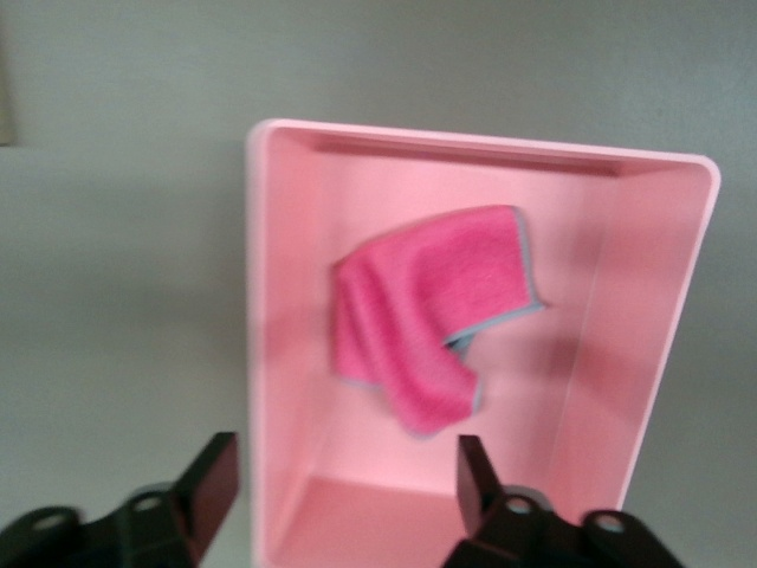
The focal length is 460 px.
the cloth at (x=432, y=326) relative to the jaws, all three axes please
Right 5.0 centimetres, up 0.9 centimetres, forward 18.1 centimetres
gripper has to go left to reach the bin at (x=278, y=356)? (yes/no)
Yes
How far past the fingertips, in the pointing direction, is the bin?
About 15.6 centimetres
